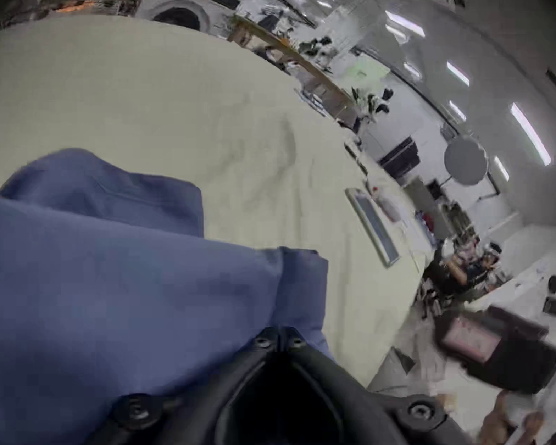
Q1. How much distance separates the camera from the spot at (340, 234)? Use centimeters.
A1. Approximately 24.6 centimeters.

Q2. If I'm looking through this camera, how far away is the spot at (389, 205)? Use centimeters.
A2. Approximately 44.8 centimeters.

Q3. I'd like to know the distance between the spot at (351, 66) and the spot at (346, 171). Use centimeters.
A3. Approximately 584.6 centimeters.

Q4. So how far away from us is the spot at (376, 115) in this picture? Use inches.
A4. Approximately 134.7 inches.

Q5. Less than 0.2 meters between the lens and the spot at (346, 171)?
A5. No.

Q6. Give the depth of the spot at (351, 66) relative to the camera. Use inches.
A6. Approximately 164.5 inches.

